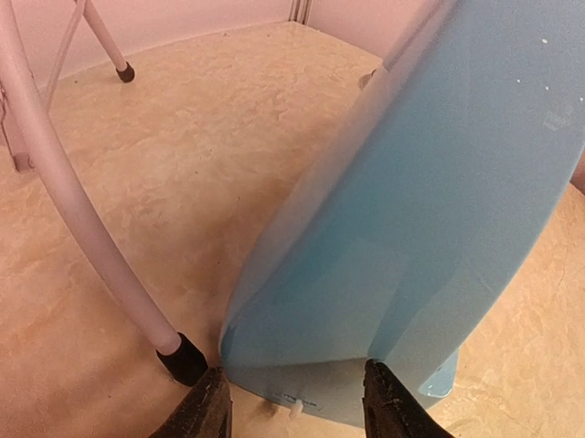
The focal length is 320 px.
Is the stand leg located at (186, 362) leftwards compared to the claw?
yes
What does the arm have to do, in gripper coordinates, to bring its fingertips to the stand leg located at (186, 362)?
5.2 cm to the left, then 3.4 cm down, then 3.1 cm forward
